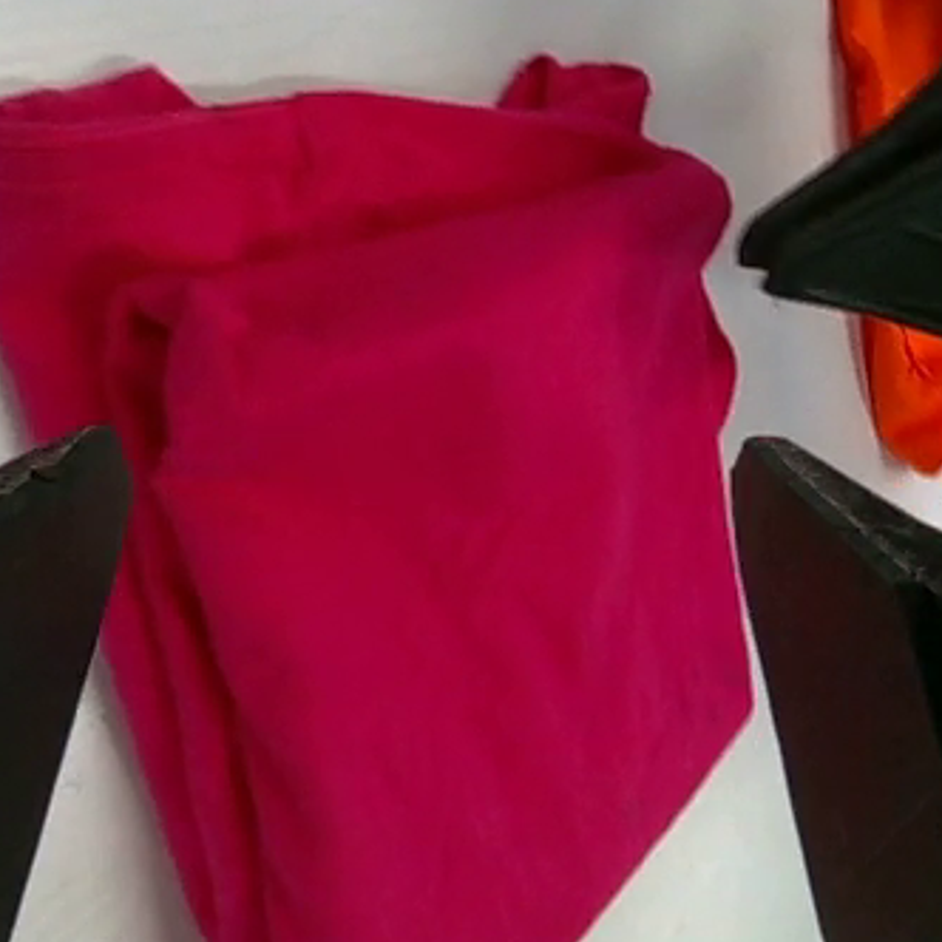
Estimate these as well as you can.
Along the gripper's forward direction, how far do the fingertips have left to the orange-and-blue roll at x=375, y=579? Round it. No orange-and-blue roll visible
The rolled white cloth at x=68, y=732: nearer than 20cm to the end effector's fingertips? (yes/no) Not in the image
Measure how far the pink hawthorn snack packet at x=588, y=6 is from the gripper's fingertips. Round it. Not found
